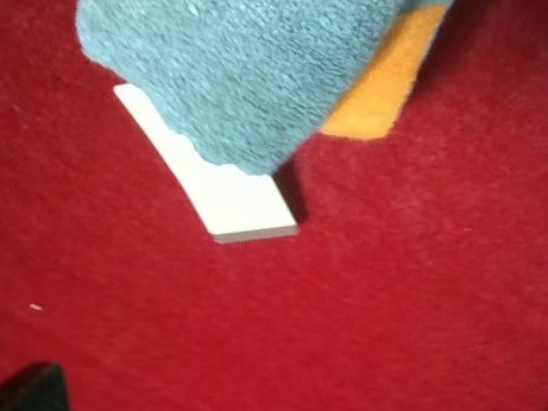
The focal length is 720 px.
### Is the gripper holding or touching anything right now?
No, the gripper doesn't appear to be holding or touching anything.

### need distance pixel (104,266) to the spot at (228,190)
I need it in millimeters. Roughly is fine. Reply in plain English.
I'd say 82 mm.

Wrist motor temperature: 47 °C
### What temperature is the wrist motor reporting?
47 °C

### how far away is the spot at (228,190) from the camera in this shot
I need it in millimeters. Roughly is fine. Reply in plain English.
The camera is 289 mm from the spot at (228,190).

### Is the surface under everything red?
Yes, the surface is a deep red.

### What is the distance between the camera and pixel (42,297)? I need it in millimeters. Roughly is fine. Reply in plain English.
The camera is 348 mm from pixel (42,297).

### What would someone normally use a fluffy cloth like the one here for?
It is normally used for wiping, drying or cleaning things.

